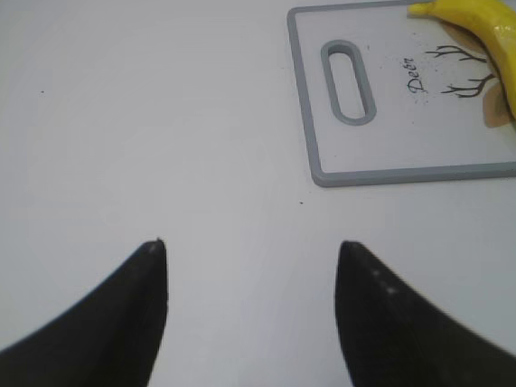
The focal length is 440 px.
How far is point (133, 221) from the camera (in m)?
0.37
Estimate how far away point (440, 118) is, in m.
0.40
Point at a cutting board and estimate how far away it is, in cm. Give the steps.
Pixel: (404, 104)
Edges: (299, 98), (499, 85)
Size in pixels = sqrt((499 - 299)^2 + (98 - 85)^2) = 200 px
Real size: about 18.8 cm
Distance from the camera = focal length * real size / size in pixels = 440 * 18.8 / 200 = 41.4 cm
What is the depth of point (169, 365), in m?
0.31
